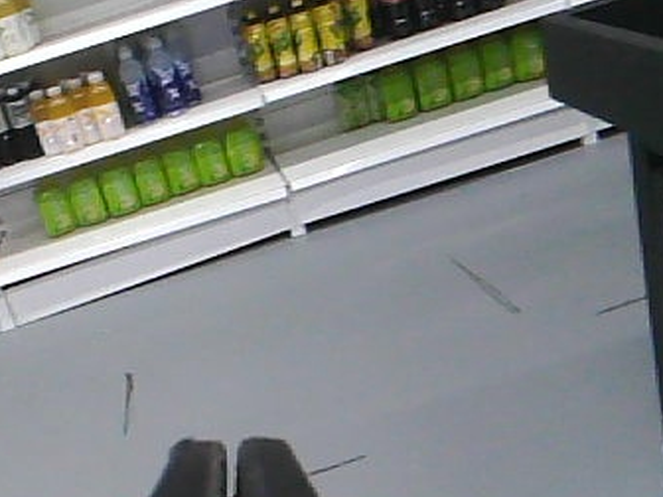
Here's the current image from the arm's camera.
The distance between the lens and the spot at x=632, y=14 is 1.2 m.
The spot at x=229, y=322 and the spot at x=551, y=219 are 0.8 m apart.
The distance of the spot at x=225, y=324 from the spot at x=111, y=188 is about 0.7 m.
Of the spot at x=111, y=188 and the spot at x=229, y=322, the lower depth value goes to the spot at x=229, y=322.
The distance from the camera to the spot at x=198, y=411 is 2.1 m.
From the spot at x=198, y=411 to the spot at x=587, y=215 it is 1.1 m.
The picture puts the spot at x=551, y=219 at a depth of 2.5 m.
